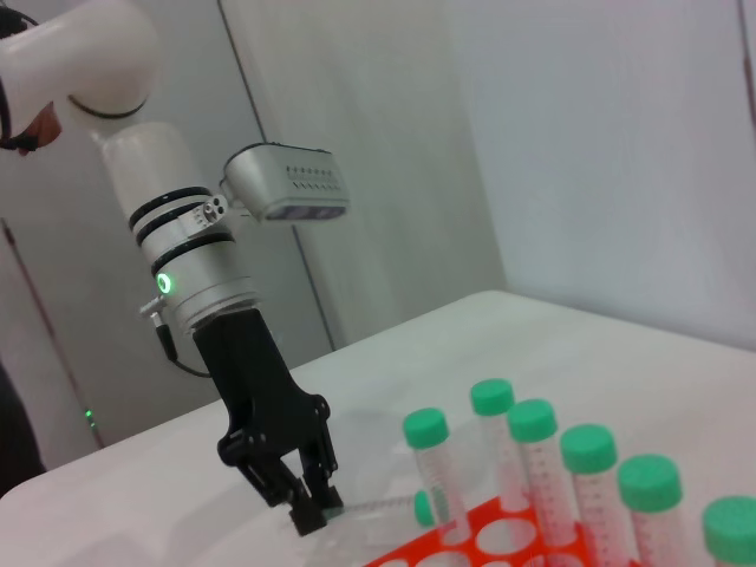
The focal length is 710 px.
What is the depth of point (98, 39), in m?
0.436
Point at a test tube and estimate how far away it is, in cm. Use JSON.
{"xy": [650, 477], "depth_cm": 23.9}
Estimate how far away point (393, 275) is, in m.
1.483
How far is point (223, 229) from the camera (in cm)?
46.8
